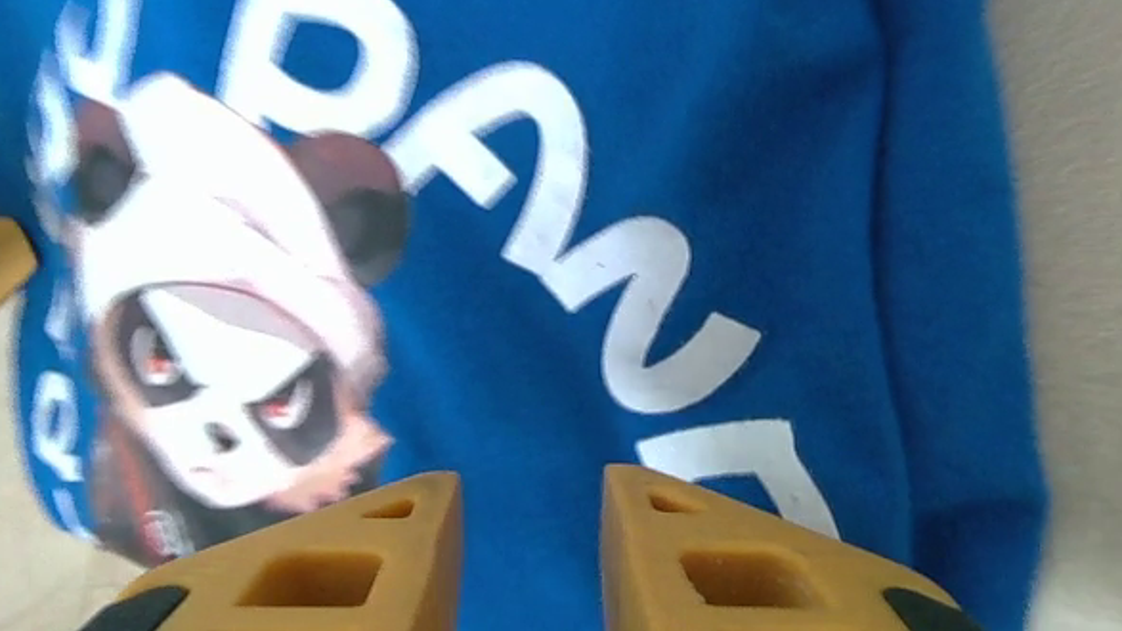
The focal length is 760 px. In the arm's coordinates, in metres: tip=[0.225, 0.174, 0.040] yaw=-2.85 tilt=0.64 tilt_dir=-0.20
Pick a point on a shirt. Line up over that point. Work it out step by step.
Shirt: pixel (685, 8)
Where the gripper would land: (640, 418)
Offset right in the picture ≈ 0.008 m
Offset up in the picture ≈ 0.061 m
Picture right, in the arm's axes = (cos(yaw), sin(yaw)) = (cos(-2.85), sin(-2.85)) = (-0.958, -0.287)
Picture up, in the arm's axes = (-sin(yaw), cos(yaw)) = (0.287, -0.958)
Move = offset right × picture right + offset up × picture up = 0.008 × (-0.958, -0.287) + 0.061 × (0.287, -0.958) = (0.010, -0.061) m
New position = tip + move = (0.225, 0.174) + (0.010, -0.061) = (0.235, 0.113) m
Length of the move = √(0.010² + (-0.061)²) = 0.062 m
Lined up to begin with (within 0.02 m)? 0.062 ≥ 0.02, so no
